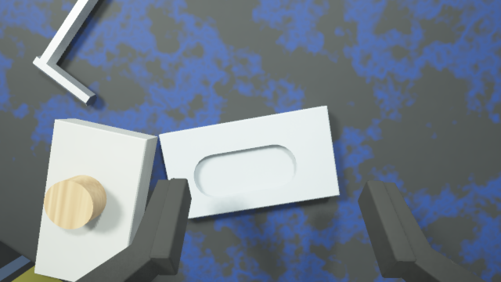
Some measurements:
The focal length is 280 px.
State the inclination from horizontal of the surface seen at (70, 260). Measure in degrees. roughly 0 deg
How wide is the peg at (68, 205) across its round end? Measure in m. roughly 0.021 m
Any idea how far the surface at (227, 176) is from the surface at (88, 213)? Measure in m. roughly 0.061 m
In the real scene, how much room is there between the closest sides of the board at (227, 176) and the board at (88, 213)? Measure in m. roughly 0.004 m
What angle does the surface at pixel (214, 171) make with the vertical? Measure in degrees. roughly 90 deg
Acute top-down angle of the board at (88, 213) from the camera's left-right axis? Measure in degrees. roughly 78 deg
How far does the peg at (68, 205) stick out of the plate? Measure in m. roughly 0.011 m
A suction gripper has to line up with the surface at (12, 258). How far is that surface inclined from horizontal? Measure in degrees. roughly 90 deg
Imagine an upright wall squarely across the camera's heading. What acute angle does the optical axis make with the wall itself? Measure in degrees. roughly 7 deg
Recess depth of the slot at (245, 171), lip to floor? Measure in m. roughly 0.003 m
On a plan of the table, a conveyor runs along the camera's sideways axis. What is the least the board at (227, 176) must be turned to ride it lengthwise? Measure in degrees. roughly 10 deg
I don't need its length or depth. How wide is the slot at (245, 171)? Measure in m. roughly 0.021 m
